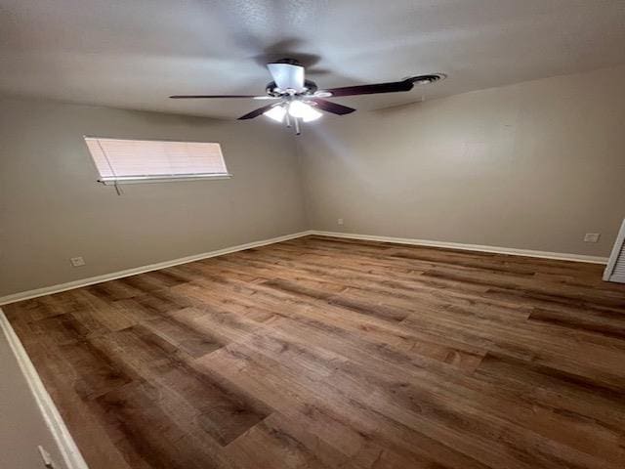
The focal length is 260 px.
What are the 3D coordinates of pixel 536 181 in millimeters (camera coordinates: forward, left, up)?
(3055, -2607, 619)

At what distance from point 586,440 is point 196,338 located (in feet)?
7.29

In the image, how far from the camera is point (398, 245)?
165 inches

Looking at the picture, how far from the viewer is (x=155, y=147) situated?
12.0 ft

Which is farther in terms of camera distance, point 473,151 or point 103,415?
point 473,151

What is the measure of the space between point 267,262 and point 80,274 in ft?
7.52

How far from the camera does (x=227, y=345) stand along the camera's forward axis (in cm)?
190

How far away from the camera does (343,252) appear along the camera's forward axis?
406 cm

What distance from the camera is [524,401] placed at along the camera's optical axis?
50.6 inches

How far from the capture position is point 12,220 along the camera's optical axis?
9.27 ft

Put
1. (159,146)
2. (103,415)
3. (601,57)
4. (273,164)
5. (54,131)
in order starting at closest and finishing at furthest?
(103,415)
(601,57)
(54,131)
(159,146)
(273,164)

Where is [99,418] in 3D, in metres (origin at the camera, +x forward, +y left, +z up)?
(1.34, 1.09, -0.94)

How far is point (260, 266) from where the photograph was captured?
12.1 ft

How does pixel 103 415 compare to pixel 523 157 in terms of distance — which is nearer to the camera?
pixel 103 415

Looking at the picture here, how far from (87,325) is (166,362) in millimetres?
1134

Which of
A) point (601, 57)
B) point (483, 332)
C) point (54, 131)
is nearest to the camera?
point (483, 332)

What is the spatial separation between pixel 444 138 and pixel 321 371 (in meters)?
3.37

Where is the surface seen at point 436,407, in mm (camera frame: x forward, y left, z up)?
(1283, -604, -847)

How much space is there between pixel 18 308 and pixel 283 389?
124 inches

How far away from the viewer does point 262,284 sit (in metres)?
3.00

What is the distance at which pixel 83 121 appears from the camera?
10.2 feet

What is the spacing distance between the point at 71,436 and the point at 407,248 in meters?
3.84
